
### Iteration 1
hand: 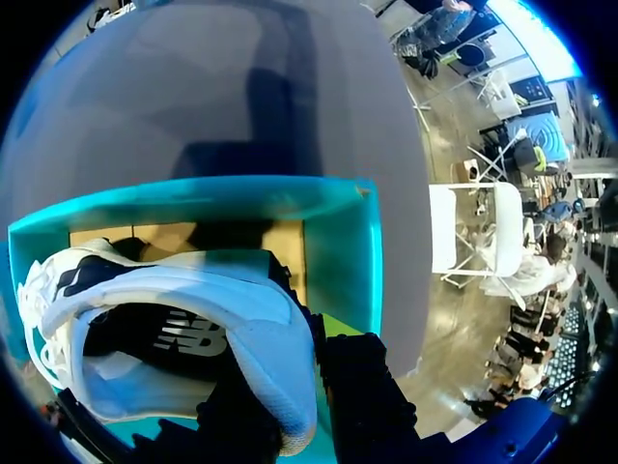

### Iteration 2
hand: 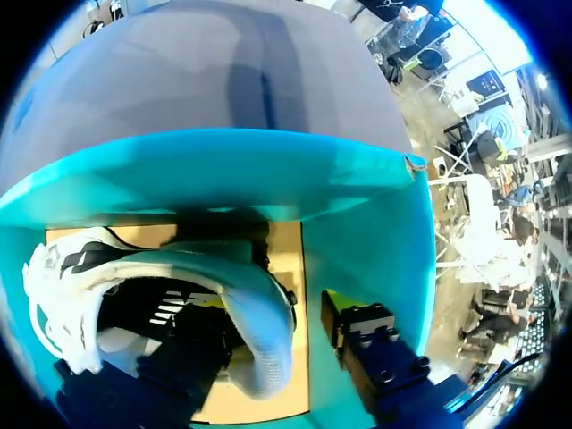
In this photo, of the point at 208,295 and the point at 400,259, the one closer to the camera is the point at 400,259.
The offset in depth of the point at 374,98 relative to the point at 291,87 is five centimetres.
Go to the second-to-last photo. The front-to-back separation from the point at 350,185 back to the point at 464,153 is one hundred forty-three centimetres.
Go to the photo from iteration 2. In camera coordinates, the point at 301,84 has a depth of twenty-two centimetres.
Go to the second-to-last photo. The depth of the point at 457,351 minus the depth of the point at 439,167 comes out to twenty-five centimetres.
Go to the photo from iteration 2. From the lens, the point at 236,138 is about four centimetres away.
